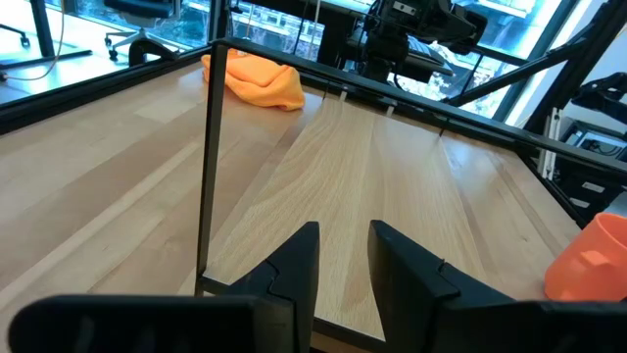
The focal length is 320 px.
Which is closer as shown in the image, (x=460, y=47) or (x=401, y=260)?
(x=401, y=260)

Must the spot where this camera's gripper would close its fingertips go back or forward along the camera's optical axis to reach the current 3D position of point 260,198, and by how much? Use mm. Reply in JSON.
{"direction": "forward", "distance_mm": 160}

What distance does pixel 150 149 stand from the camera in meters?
0.369

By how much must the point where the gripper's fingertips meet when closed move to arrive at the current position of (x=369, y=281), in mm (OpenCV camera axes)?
(28, 54, 117)

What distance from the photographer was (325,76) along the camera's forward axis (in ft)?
0.396

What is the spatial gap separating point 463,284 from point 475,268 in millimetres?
234

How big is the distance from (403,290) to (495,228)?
407 mm

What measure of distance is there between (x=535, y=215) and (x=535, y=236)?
70 millimetres

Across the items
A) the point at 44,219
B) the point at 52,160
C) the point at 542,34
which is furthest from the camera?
the point at 542,34

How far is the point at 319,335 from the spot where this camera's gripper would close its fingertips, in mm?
116

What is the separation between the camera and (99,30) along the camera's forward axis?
3.201 meters

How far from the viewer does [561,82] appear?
0.628 metres

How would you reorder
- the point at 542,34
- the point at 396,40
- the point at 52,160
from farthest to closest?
the point at 542,34
the point at 396,40
the point at 52,160

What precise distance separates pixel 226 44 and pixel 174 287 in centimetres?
18.5

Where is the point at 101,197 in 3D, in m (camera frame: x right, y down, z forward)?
(-0.197, 0.016, 0.287)

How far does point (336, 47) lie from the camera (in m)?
1.075

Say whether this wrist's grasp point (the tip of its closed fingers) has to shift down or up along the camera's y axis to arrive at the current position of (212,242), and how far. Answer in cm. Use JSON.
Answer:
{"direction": "down", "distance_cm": 3.6}

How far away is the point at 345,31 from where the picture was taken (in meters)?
1.039

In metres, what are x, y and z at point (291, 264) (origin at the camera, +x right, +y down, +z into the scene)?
(-0.006, 0.019, 0.072)

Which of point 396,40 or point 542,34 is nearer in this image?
point 396,40

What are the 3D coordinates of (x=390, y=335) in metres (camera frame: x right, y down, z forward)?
(0.019, 0.041, 0.083)

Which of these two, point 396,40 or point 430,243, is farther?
point 396,40

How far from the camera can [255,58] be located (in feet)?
2.173

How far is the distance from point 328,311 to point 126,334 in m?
0.176

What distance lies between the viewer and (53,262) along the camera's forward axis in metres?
0.223

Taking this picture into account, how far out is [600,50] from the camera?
22.79 inches

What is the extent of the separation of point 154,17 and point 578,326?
3.653 meters
